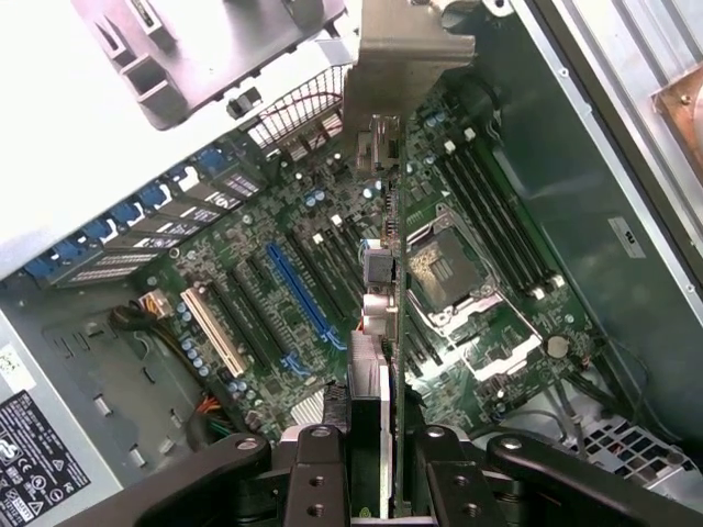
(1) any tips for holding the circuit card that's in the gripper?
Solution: grip the edges gently, don't squeeze the components
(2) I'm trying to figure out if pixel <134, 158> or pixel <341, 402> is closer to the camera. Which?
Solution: pixel <341, 402>
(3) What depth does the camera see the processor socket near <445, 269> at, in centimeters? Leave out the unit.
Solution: 38.0
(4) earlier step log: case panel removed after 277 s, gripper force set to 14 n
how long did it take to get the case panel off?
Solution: it took 277 s to remove the case panel.
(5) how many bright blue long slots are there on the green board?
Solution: just one
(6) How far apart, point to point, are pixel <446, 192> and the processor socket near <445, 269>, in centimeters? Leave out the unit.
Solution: 6.7
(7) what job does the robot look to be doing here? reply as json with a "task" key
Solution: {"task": "handling an expansion card over an open computer case"}
